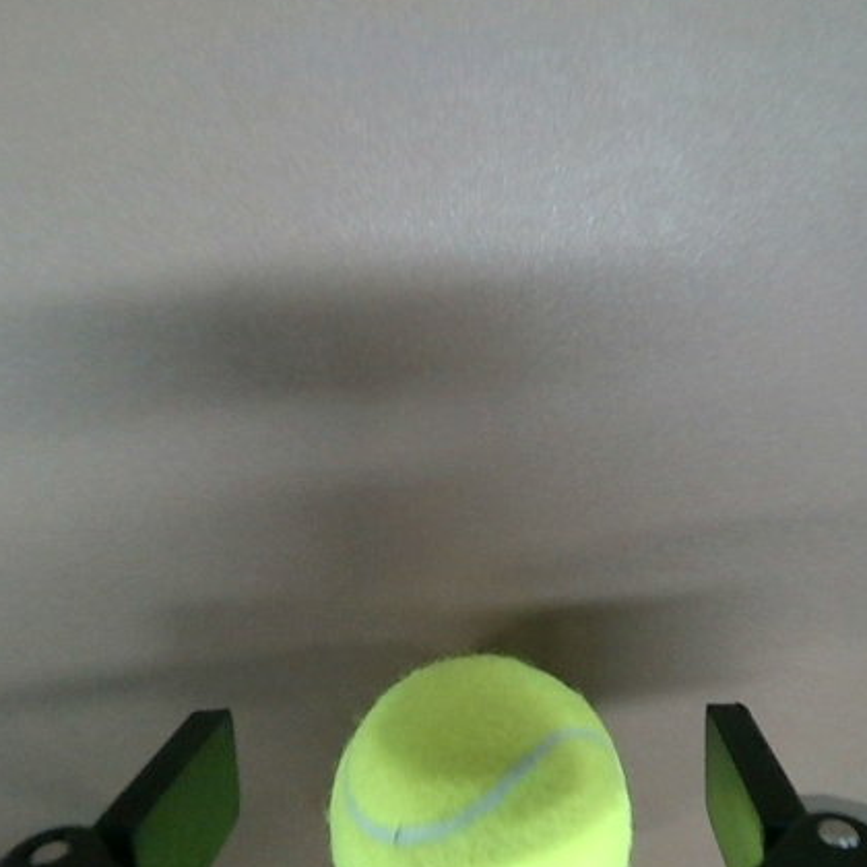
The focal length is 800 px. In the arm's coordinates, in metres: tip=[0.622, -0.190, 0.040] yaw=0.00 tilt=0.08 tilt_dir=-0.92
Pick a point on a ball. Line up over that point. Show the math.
Ball: at (484, 791)
Going straight down, the gripper lands at: (472, 710)
Error right in the picture ~ 0.002 m
Error up in the picture ~ -0.010 m
Picture right, in the arm's axes = (cos(yaw), sin(yaw)) = (cos(0.00), sin(0.00)) = (1.000, 0.000)
Picture up, in the arm's axes = (-sin(yaw), cos(yaw)) = (0.000, 1.000)
Move = error right * picture right + error up * picture up = 0.002 * (1.000, 0.000) + (-0.010) * (0.000, 1.000) = (0.002, -0.010) m
Goal = tip + move = (0.622, -0.190) + (0.002, -0.010) = (0.624, -0.200) m
Distance to move = sqrt(0.002**2 + (-0.010)**2) = 0.010 m
Lined up before the move (within 0.02 m)? 0.010 < 0.02, so yes
